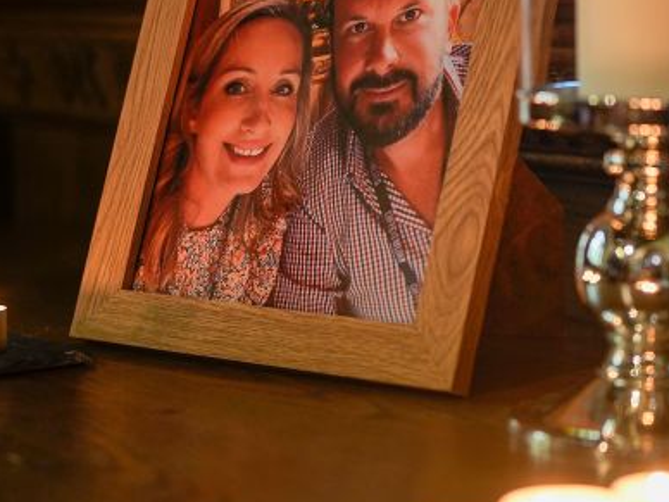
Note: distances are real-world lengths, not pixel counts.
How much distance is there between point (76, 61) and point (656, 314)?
1.36m

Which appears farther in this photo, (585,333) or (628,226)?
(585,333)

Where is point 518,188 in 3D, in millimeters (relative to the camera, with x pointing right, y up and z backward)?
(138, 47, -1333)

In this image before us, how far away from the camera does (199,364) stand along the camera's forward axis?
130cm

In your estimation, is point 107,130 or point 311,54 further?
point 107,130

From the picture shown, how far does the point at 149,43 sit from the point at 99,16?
0.77 meters

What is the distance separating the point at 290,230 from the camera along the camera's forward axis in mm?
1285

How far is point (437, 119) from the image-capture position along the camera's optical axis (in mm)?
1236

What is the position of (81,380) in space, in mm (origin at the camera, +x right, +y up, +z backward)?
(-173, -89, -1255)

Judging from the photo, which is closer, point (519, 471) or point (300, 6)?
point (519, 471)

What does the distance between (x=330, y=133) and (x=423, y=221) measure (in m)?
0.11

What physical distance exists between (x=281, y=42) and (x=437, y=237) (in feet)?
0.74

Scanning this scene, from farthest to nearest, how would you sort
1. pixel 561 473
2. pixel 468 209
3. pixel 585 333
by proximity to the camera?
pixel 585 333, pixel 468 209, pixel 561 473

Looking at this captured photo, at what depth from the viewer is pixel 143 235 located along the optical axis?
1374mm

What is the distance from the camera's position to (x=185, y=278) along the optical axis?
1339 mm

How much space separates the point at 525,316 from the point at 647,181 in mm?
352

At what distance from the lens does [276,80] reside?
4.37 feet

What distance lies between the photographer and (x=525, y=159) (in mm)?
1479

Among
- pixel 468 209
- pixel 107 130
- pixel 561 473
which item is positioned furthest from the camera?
pixel 107 130

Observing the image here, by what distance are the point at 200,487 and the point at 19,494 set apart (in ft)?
0.31

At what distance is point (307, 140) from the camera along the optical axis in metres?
1.30

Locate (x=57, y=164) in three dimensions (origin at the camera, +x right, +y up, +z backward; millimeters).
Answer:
(-364, 115, -2411)

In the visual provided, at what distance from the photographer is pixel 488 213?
3.89 ft
